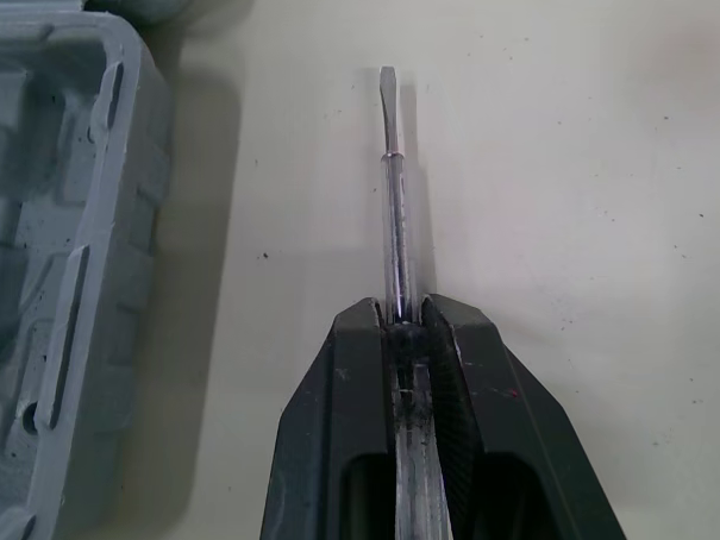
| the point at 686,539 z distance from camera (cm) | 9 |
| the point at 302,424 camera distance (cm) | 6 |
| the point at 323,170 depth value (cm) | 11 |
